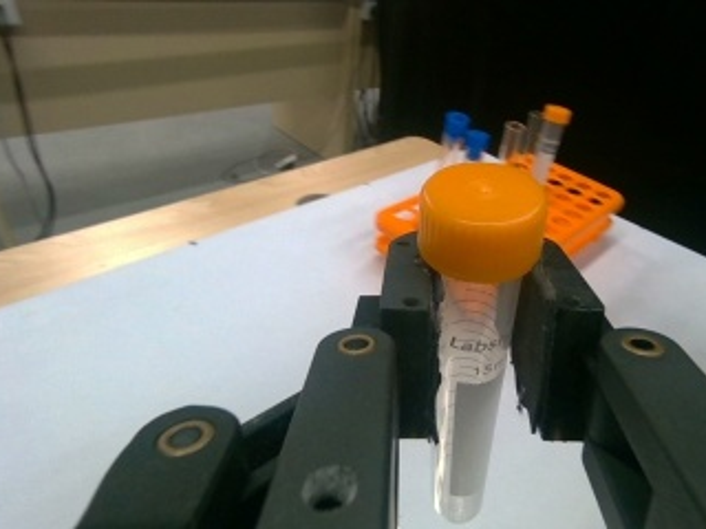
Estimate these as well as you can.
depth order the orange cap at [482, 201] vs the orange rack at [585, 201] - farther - The orange rack
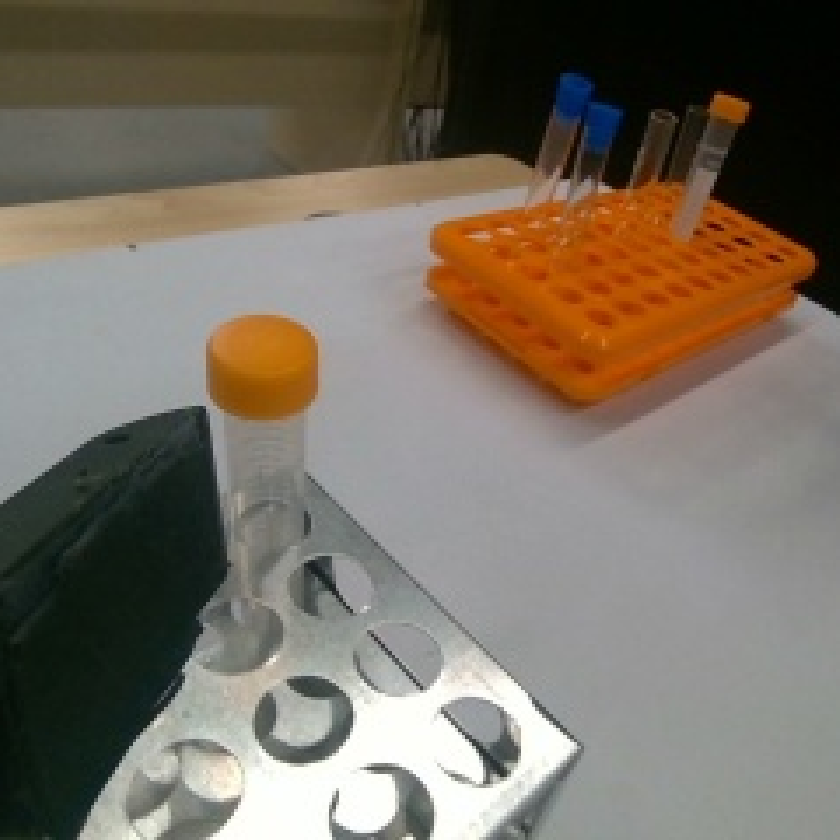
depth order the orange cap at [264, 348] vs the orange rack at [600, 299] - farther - The orange rack
